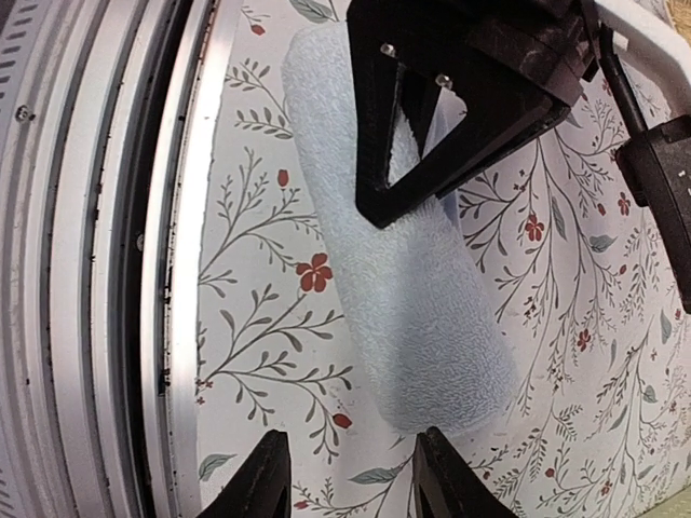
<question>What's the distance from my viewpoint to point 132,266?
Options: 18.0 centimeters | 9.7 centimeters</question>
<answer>18.0 centimeters</answer>
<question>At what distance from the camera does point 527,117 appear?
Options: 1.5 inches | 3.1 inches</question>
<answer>3.1 inches</answer>
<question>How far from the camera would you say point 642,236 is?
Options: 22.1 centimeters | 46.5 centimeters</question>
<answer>22.1 centimeters</answer>
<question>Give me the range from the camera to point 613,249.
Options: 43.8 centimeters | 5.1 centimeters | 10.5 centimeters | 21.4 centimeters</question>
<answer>21.4 centimeters</answer>
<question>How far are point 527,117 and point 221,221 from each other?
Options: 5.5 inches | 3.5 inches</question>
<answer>5.5 inches</answer>
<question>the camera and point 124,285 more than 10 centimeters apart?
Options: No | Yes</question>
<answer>Yes</answer>
